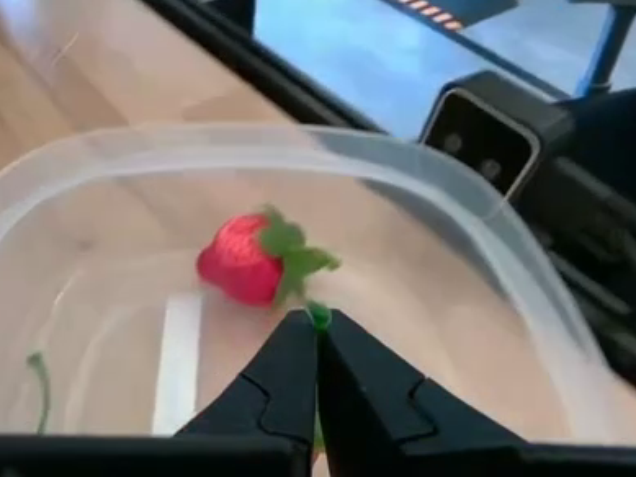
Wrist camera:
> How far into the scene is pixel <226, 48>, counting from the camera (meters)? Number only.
0.293
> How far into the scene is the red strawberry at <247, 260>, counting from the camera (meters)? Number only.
0.168
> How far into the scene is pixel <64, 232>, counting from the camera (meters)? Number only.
0.190
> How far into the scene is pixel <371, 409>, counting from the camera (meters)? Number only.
0.067
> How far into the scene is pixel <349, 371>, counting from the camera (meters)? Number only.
0.077
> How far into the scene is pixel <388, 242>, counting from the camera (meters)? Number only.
0.218
